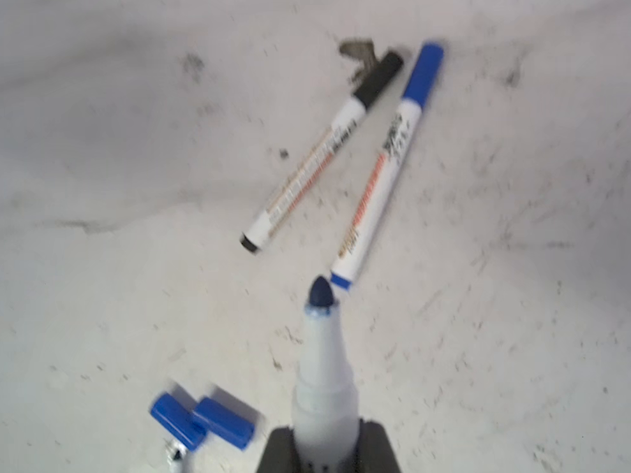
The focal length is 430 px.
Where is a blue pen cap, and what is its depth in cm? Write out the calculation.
Position in the image: (422, 80)
Edge pixels: (413, 100), (436, 43)
Apparent size = sqrt((436 - 413)^2 + (100 - 43)^2) = 61 px
True size: about 3.4 cm
Distance from the camera = focal length * true size / apparent size = 430 * 3.4 / 61 = 24.0 cm
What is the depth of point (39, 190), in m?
0.32
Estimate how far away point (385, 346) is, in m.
0.23
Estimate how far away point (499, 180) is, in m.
0.23
